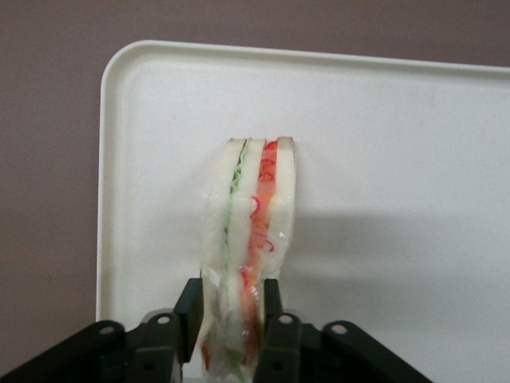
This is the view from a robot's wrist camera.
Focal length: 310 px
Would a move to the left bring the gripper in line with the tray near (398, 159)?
No.
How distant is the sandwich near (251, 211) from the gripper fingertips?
About 1.8 in.
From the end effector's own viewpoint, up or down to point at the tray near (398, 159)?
Up.
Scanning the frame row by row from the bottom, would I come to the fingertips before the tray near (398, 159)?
Yes.
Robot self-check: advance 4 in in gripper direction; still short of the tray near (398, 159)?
No.
